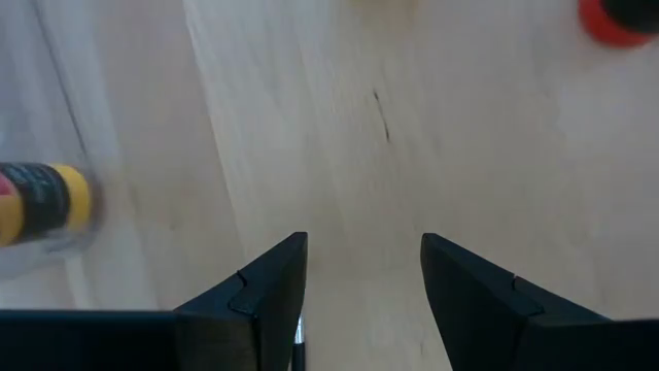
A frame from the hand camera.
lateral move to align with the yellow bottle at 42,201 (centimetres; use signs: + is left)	12.6
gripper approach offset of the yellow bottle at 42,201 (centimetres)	2.5
